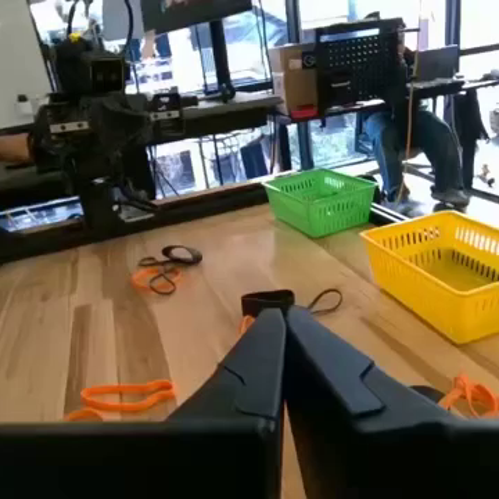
How far is the yellow basket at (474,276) from my fingertips, in cm? Return JSON.
=> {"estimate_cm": 40.5}
